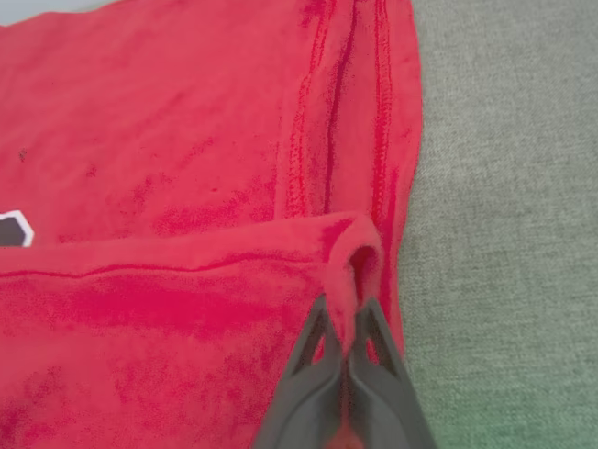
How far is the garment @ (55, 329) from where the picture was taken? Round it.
0.15m.
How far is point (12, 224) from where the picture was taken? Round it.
0.18m.
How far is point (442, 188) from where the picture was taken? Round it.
0.15m.
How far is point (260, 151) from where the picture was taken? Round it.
0.17m.
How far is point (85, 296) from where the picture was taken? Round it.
0.15m.
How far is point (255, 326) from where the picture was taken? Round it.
0.12m.
